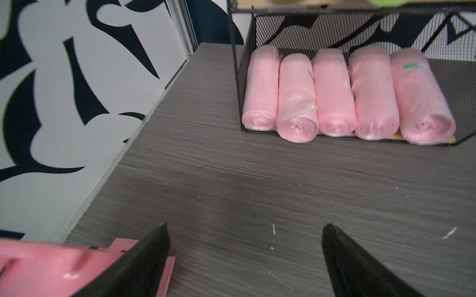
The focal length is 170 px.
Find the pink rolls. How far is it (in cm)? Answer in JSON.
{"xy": [335, 95], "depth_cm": 22.4}
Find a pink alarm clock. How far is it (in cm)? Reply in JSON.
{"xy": [51, 267], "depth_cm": 8.3}
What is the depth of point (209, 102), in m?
0.316
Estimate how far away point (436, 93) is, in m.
0.207
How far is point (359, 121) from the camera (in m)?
0.211
